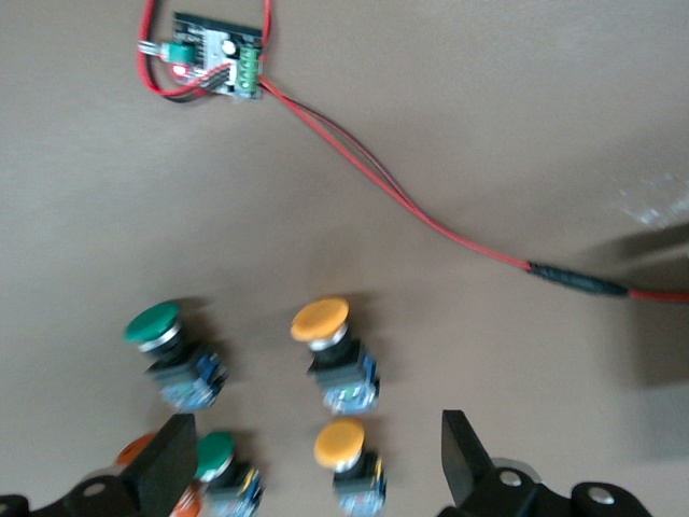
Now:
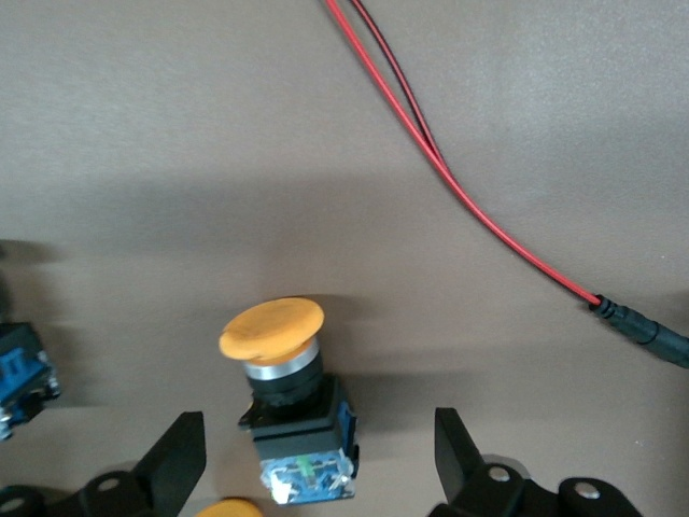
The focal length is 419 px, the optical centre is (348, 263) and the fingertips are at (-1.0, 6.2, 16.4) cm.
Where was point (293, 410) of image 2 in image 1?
[335, 363]
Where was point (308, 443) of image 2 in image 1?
[347, 380]
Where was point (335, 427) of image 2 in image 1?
[362, 370]
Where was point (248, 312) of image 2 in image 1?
[303, 311]
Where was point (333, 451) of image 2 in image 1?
[361, 384]
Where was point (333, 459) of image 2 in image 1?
[362, 388]
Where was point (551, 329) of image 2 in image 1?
[507, 287]
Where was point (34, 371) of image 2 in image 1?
[212, 367]
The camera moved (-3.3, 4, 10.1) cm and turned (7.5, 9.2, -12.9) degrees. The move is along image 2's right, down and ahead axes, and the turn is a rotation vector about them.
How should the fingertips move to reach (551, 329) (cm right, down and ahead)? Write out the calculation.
Same point in image 1: (507, 287)
Lens distortion: small
Without the rotation = (507, 287) rotated by (-7.5, -9.2, 12.9) degrees = (422, 367)
Parallax in x = 422 - 551 = -129 px
Pixels from centre = 422 - 348 = 74 px
Depth = (focal length * move right - pixels from centre * move ahead) / parallax = (419 * (-3.3) - 74 * 10.1) / (-129) = (-1382.7 - 747.4) / (-129) = -2130.1 / (-129) = 16.5 cm
Right of the camera = (x - centre x) * depth / focal length = (551 - 348) * 16.5 / 419 = 8.0 cm
Down from the camera = (y - centre y) * depth / focal length = (329 - 263) * 16.5 / 419 = 2.6 cm
From the fingertips = (right, down, depth) - fingertips = (8.0, 2.6, 16.5) - (-1.0, 6.2, 16.4) = (9.0, -3.6, 0.1) cm
Between the fingers? no
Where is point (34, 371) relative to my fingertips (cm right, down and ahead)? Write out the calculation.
Same point in image 1: (212, 367)
Lens distortion: small
Without the rotation = (212, 367) rotated by (-7.5, -9.2, 12.9) degrees = (97, 392)
Parallax in x = 97 - 34 = 63 px
Pixels from centre = 97 - 348 = -251 px
Depth = (focal length * move right - pixels from centre * move ahead) / parallax = (419 * (-3.3) - (-251) * 10.1) / 63 = (-1382.7 - (-2535.1)) / 63 = 1152.4 / 63 = 18.3 cm
Right of the camera = (x - centre x) * depth / focal length = (34 - 348) * 18.3 / 419 = -13.7 cm
Down from the camera = (y - centre y) * depth / focal length = (371 - 263) * 18.3 / 419 = 4.7 cm
From the fingertips = (right, down, depth) - fingertips = (-13.7, 4.7, 18.3) - (-1.0, 6.2, 16.4) = (-12.7, -1.5, 1.9) cm
Between the fingers? no
